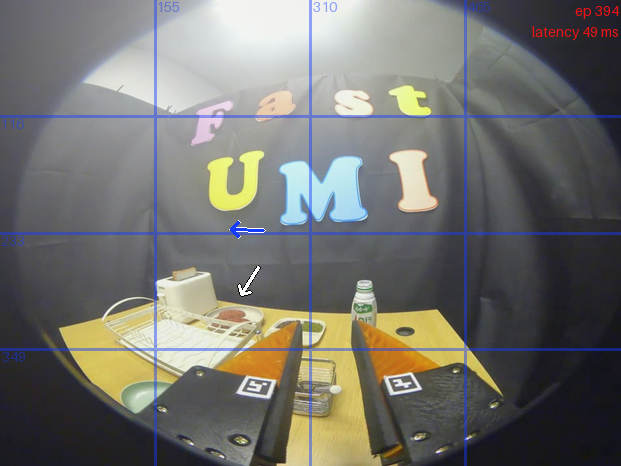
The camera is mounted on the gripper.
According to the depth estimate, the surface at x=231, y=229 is 90.1 centimetres from the camera.
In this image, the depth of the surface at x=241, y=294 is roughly 88.1 centimetres.
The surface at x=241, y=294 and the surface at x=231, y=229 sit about 33.3 centimetres from each other.
